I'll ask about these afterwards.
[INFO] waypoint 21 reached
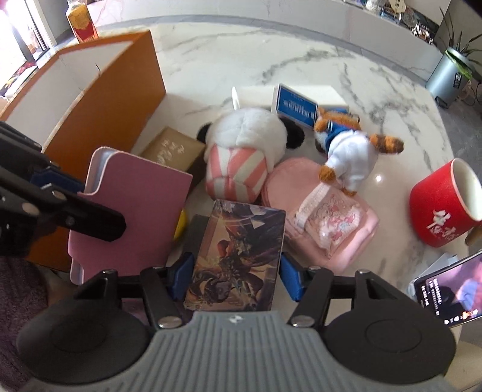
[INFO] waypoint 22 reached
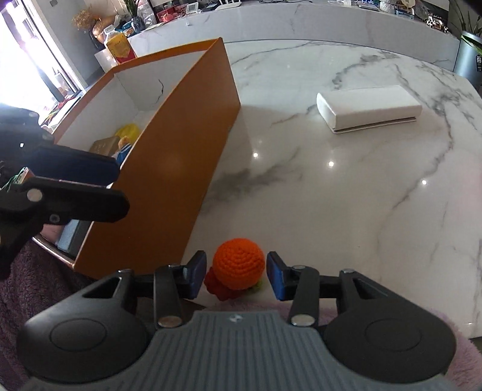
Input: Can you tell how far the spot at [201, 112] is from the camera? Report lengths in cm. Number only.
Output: 21.7
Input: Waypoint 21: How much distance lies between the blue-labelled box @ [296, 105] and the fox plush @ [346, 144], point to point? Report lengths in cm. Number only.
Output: 8.8
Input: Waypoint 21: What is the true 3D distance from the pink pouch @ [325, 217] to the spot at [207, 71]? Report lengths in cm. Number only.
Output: 30.5
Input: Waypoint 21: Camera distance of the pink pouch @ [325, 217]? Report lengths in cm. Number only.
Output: 19.1
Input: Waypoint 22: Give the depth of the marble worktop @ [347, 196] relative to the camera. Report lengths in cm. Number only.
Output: 21.3
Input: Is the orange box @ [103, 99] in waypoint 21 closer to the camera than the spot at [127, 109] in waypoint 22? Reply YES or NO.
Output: YES
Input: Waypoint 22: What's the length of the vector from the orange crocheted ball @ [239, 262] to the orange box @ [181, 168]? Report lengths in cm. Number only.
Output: 10.9
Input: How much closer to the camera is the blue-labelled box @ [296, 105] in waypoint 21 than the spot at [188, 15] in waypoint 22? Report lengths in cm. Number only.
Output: 111.1
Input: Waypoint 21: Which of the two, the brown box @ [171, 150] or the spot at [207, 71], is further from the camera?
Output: spot at [207, 71]
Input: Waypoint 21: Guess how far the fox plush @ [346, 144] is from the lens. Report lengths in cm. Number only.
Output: 17.5
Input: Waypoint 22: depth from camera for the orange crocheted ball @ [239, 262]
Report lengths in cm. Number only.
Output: 13.1
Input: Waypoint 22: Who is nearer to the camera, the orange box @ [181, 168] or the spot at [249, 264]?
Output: spot at [249, 264]
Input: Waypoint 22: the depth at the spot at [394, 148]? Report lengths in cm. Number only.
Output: 22.7
